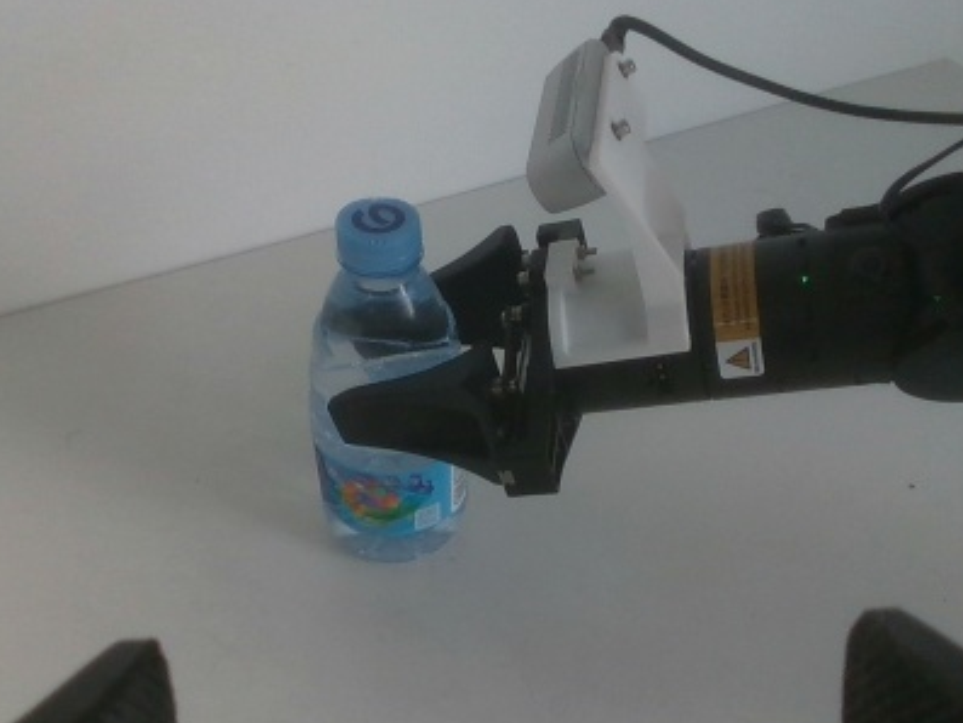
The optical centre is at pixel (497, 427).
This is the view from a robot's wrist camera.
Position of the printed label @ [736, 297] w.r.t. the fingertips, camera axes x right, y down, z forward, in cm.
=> (7.2, -7.0, 22.8)
